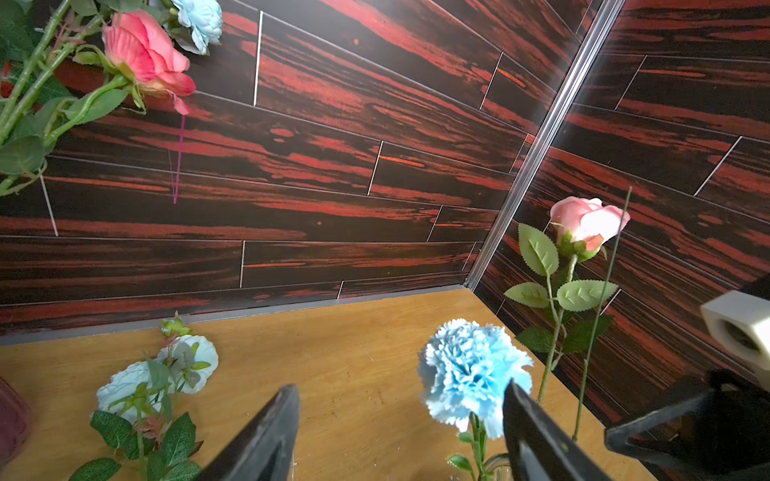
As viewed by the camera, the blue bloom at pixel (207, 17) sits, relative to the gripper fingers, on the left.
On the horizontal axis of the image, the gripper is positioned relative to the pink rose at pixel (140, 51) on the right.
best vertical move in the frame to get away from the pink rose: down
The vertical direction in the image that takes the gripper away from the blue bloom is down.
